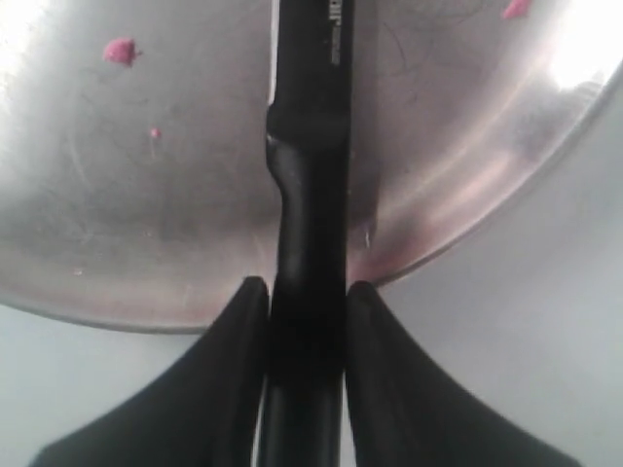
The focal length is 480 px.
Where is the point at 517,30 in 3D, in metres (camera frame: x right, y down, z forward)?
(0.057, -0.050, 0.133)

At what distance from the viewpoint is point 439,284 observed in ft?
0.532

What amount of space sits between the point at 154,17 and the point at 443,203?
3.82 inches

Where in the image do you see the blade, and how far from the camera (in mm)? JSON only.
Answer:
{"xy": [311, 58], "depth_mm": 118}

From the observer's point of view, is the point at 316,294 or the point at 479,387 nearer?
the point at 316,294

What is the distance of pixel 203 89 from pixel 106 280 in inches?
2.52

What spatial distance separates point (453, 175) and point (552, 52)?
0.139 ft

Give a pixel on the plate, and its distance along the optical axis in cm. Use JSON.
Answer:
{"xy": [145, 242], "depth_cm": 14.5}

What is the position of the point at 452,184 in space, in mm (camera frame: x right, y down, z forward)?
(42, -8, 143)

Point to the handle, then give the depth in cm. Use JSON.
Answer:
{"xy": [307, 321], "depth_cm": 11.5}

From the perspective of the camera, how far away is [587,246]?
6.15 inches

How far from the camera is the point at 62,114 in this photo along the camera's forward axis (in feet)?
0.446

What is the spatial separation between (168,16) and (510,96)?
0.097 metres

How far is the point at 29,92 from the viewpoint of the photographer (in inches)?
5.30

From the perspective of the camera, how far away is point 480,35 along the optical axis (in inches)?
5.25

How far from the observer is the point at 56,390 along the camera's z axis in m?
0.166

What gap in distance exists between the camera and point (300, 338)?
0.115 m

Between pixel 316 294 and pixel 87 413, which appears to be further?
pixel 87 413

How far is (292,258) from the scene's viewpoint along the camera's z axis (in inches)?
4.56
